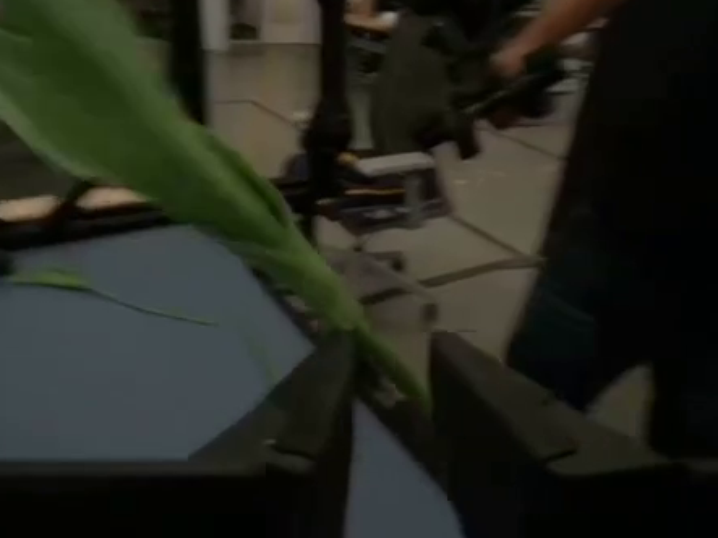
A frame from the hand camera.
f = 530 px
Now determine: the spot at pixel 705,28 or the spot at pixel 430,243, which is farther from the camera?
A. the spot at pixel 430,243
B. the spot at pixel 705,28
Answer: A
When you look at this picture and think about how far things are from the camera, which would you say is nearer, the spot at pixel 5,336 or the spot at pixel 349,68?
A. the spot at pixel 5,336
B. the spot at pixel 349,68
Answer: A
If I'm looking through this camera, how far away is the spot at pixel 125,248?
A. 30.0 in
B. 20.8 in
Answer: A
